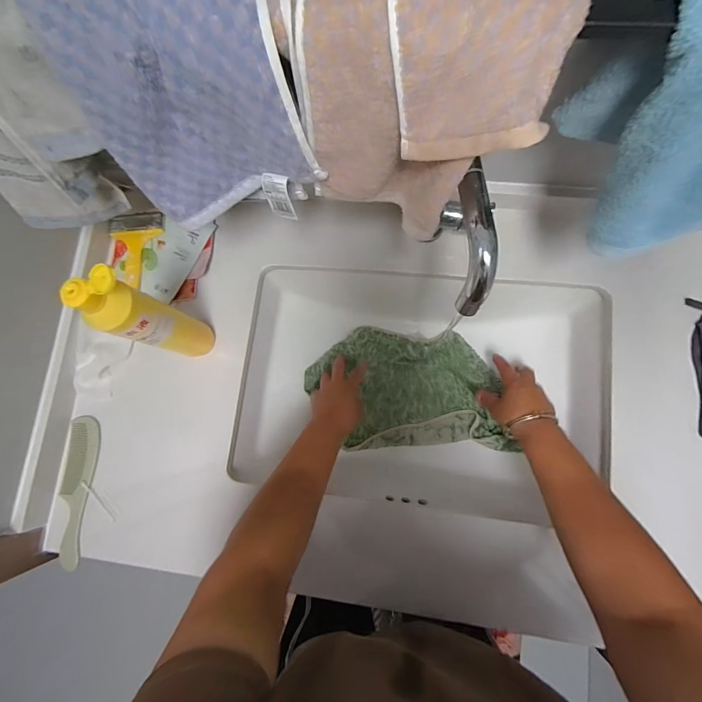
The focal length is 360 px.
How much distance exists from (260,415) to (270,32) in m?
0.507

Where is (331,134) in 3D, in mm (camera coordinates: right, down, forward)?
(-16, -175, 292)

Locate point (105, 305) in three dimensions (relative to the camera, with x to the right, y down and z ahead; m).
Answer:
(-0.234, -0.043, 0.344)

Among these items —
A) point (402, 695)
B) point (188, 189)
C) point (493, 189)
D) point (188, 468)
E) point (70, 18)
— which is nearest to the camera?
point (70, 18)

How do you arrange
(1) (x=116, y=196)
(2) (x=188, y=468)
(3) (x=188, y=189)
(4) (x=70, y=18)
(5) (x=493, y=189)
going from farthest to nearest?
(2) (x=188, y=468)
(5) (x=493, y=189)
(1) (x=116, y=196)
(3) (x=188, y=189)
(4) (x=70, y=18)

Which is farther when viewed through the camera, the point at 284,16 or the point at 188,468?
the point at 188,468

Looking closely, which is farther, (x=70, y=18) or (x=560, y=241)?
(x=560, y=241)

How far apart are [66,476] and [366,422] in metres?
0.476

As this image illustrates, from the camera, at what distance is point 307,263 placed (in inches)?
24.12

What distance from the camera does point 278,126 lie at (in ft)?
0.907

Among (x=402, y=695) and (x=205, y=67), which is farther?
(x=402, y=695)

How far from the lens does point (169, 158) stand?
32.2 cm

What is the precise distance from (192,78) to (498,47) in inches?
8.04

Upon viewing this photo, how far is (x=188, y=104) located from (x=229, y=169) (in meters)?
0.069

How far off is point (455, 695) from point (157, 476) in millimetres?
504

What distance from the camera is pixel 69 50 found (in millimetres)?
247

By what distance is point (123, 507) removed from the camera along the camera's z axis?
1.818 feet

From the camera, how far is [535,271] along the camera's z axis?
0.575 m

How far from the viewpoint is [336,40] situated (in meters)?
0.229

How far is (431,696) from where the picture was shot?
0.280m

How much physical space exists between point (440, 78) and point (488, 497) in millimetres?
577

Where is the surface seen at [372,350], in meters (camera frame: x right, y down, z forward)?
(0.041, -0.001, 0.693)

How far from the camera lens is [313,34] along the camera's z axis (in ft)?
0.746
